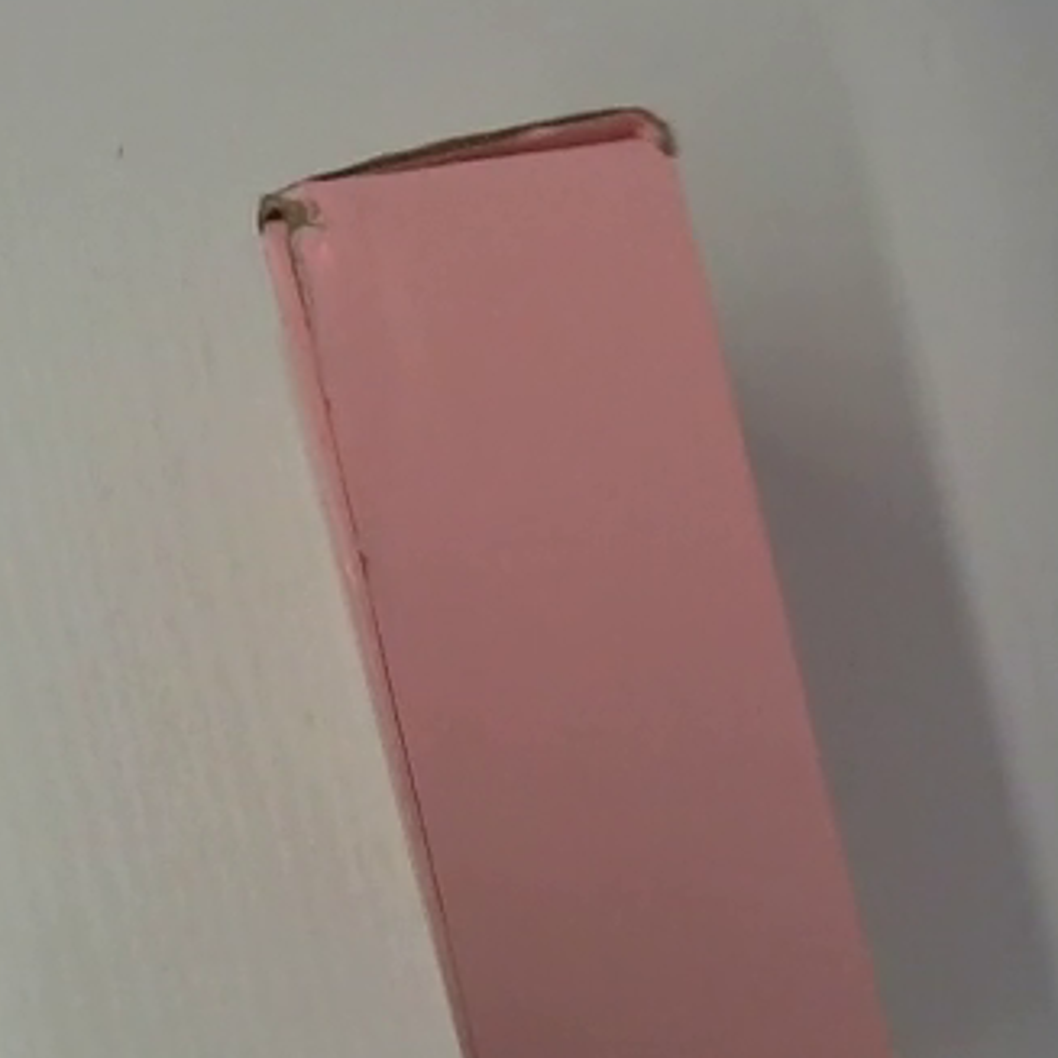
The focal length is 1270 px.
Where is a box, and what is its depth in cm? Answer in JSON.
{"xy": [496, 299], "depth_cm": 11.6}
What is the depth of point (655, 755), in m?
0.115
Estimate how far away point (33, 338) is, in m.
0.212
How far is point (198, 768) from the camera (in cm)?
21.1
